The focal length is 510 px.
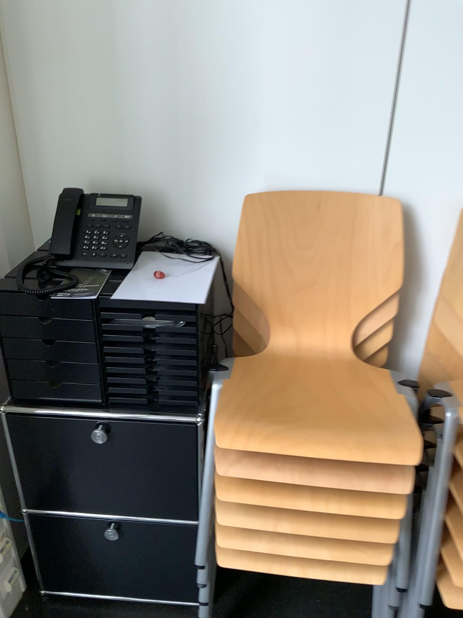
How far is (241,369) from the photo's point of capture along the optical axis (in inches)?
50.5

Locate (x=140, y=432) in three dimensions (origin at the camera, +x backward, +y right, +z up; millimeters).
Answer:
(-1287, -227, -325)

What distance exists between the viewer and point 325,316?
4.48 feet

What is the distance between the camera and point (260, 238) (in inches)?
52.9

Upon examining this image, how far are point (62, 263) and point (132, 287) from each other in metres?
0.21

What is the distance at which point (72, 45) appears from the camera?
1.31m

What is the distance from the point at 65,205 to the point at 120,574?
43.4 inches

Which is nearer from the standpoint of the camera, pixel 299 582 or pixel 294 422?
pixel 294 422

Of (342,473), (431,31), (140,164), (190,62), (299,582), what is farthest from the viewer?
(299,582)

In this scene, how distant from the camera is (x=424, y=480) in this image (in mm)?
1199

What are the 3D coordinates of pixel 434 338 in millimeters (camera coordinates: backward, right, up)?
(-1375, 545, -96)

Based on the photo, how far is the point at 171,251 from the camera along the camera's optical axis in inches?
55.4

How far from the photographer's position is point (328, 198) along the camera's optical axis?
4.34ft

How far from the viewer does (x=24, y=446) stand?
152 cm

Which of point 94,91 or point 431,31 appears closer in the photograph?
point 431,31

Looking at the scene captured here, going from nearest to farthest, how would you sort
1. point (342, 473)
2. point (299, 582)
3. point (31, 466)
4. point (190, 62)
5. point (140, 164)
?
point (342, 473)
point (190, 62)
point (140, 164)
point (31, 466)
point (299, 582)

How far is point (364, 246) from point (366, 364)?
1.02 feet

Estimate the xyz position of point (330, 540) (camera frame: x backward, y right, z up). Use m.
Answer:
(-1.17, 0.23, -0.54)

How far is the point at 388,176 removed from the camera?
1.31 metres

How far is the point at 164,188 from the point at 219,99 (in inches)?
11.1

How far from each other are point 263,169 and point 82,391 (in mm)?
749

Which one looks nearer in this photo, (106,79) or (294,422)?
(294,422)

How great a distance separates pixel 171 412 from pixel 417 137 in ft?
3.00
